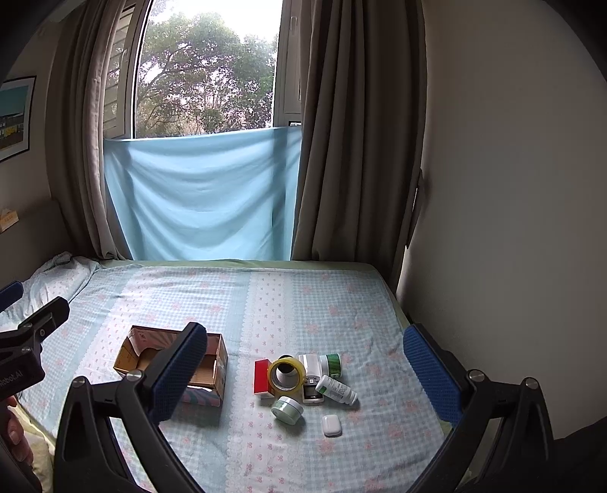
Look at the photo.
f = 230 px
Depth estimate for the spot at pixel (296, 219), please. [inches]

42.8 inches

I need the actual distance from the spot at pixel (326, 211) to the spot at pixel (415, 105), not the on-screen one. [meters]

0.652 meters

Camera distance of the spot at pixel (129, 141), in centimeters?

92.5 centimeters

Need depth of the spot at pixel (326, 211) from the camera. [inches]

40.9 inches

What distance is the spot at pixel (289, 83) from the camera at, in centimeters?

91.0 centimeters

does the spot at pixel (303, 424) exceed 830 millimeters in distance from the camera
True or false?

false

